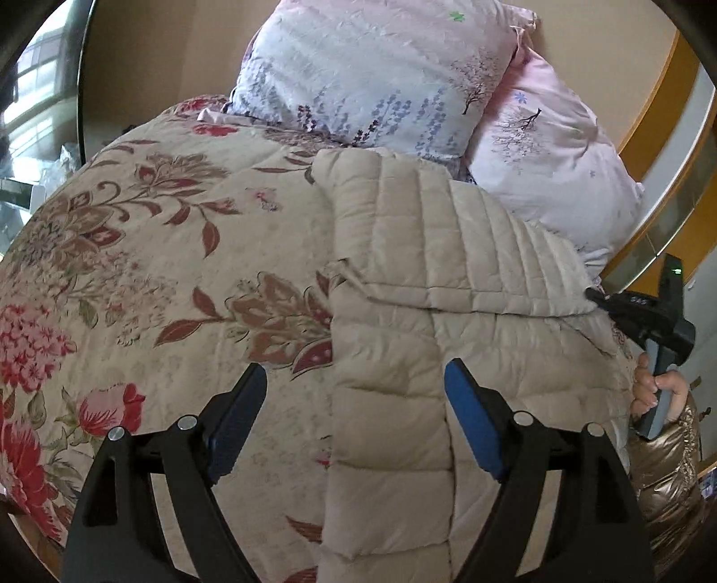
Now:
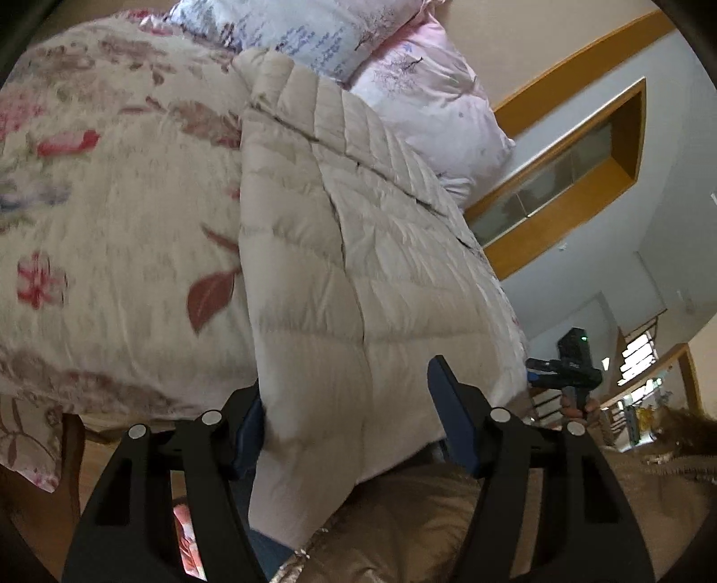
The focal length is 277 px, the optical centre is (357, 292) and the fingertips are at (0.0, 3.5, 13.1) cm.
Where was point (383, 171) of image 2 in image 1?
[519, 308]
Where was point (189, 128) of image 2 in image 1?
[258, 348]
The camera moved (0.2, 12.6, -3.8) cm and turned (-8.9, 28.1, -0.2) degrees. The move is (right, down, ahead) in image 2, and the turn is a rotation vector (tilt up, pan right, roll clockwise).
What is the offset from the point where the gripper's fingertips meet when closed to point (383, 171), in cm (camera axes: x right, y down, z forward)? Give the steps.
Match in image 1: (519, 308)
Lens distortion: too large to triangulate
Estimated depth ≈ 31.2 cm
Right of the camera ≈ 3.2 cm
Down from the camera ≈ -14.7 cm
Offset = (right, down, depth) - fingertips = (3.2, -14.7, 31.2) - (0.0, 3.5, 13.1) = (3.2, -18.2, 18.1) cm
Between the fingers? no
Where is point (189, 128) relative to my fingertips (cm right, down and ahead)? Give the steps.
Match in image 1: (258, 348)
Lens distortion: too large to triangulate
Estimated depth ≈ 14.2 cm
Right of the camera ≈ -11.8 cm
Down from the camera ≈ -11.5 cm
Offset = (right, down, depth) - fingertips = (-11.8, -11.5, 14.2) - (0.0, 3.5, 13.1) = (-11.8, -15.0, 1.1) cm
Between the fingers? no
